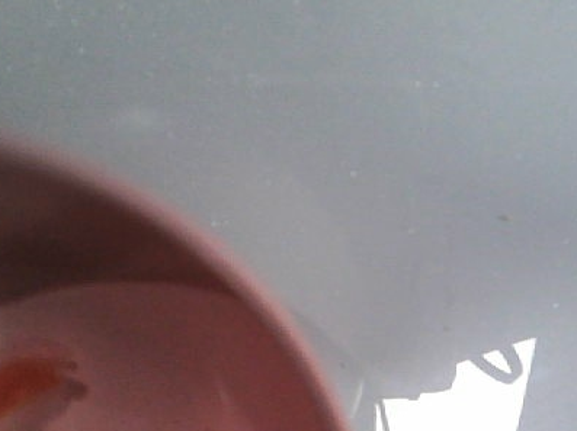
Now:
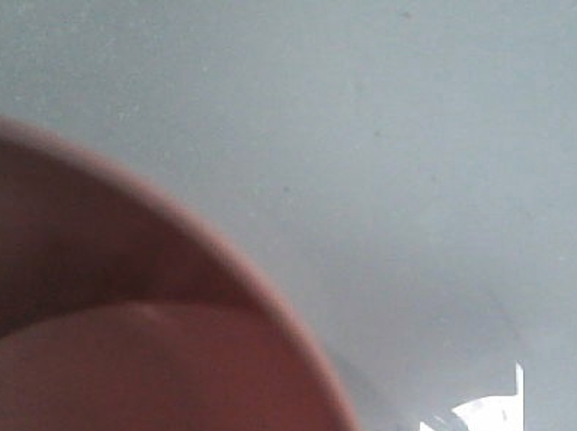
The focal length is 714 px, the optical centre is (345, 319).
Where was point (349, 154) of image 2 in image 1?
[404, 321]
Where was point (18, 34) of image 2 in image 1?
[74, 137]
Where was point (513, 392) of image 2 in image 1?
out of view
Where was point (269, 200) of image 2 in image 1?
[311, 352]
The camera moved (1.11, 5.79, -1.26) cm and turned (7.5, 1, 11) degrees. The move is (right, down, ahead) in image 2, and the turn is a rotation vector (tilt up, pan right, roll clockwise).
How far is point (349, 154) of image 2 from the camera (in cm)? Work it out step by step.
In image 1: (404, 321)
Lens distortion: small
Corrected for the turn = (404, 321) rotated by (-7.5, -1, -11) degrees = (400, 404)
Shift in y = 404 − 154 = 250 px
Pixels from centre = 404 − 319 = 85 px
Depth = (focal length × move down − pixels from centre × move ahead) ÷ shift = (714 × 5.79 − 85 × (-1.26)) ÷ 250 = (4134.06 − (-107.1)) ÷ 250 = 4241.16 ÷ 250 = 17.0 cm
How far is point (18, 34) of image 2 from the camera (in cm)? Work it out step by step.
In image 1: (74, 137)
Lens distortion: small
Corrected for the turn = (74, 137) rotated by (-7.5, -1, -11) degrees = (45, 287)
Shift in y = 287 − 34 = 253 px
Pixels from centre = 287 − 319 = -32 px
Depth = (focal length × move down − pixels from centre × move ahead) ÷ shift = (714 × 5.79 − (-32) × (-1.26)) ÷ 253 = (4134.06 − 40.32) ÷ 253 = 4093.74 ÷ 253 = 16.2 cm
